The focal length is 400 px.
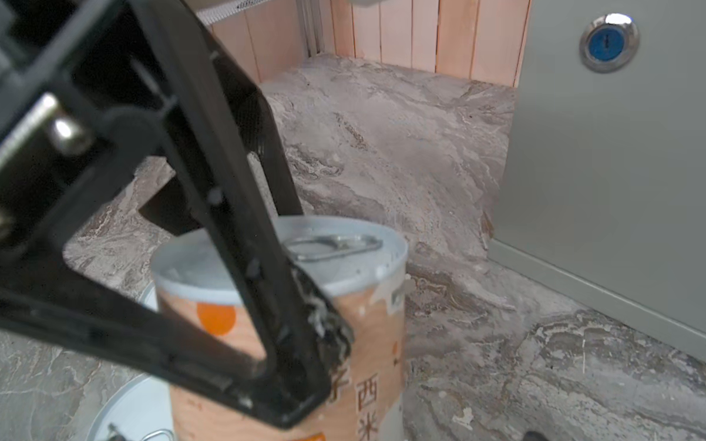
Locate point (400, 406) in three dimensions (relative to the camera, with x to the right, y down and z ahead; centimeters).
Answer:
(1.3, 4.9, 11.1)

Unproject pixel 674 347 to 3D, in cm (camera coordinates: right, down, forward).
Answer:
(21.1, 7.9, 27.7)

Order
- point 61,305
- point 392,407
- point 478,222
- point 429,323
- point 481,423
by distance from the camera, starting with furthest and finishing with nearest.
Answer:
1. point 478,222
2. point 429,323
3. point 481,423
4. point 392,407
5. point 61,305

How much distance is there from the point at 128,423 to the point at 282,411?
0.588 ft

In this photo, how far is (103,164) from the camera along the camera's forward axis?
64 millimetres

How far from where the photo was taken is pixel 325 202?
0.436m

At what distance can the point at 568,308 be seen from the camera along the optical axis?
1.015 feet

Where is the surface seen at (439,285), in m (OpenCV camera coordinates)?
(0.070, 0.051, 0.335)

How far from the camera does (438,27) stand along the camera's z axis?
66.7 cm

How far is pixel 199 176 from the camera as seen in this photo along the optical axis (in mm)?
65

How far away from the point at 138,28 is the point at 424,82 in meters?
0.625

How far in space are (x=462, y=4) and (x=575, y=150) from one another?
0.455 metres

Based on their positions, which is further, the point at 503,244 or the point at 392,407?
the point at 503,244

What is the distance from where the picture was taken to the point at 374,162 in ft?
1.591

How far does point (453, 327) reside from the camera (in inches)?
11.99

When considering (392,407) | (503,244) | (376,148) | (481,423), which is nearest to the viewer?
(392,407)

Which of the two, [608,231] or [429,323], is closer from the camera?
[608,231]

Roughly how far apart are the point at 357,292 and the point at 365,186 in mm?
365

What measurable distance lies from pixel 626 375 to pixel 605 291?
53mm

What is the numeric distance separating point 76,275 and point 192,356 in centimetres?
2.8

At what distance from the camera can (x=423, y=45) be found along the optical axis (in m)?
0.700

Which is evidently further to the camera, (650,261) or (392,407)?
(650,261)

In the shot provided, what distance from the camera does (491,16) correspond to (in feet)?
1.987
